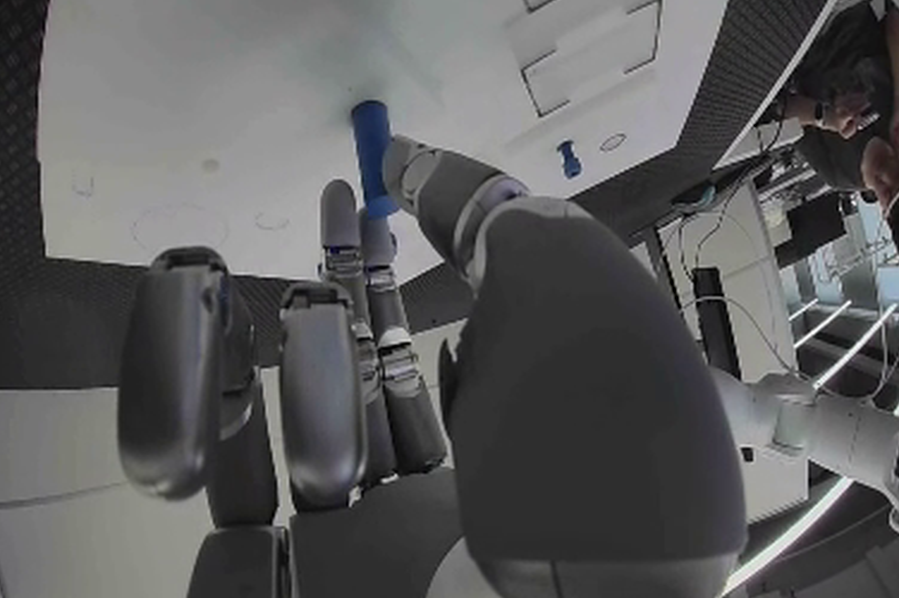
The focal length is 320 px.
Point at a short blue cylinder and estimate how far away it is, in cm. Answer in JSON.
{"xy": [369, 120], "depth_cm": 12.7}
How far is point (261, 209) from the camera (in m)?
0.181
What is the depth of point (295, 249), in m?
0.248
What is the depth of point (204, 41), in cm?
7.9
